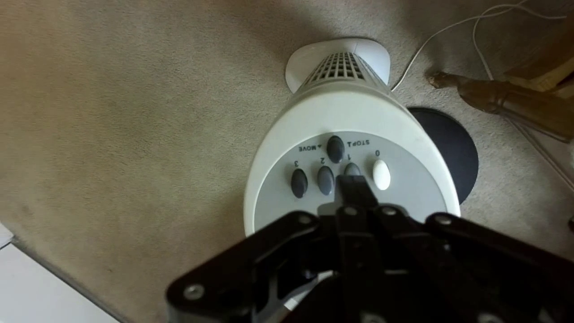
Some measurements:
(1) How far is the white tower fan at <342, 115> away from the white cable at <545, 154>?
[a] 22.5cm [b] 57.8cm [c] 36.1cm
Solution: b
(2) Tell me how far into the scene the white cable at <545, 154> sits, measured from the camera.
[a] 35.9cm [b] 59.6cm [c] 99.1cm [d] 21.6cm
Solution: b
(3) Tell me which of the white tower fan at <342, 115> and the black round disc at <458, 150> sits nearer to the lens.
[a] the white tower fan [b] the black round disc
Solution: a
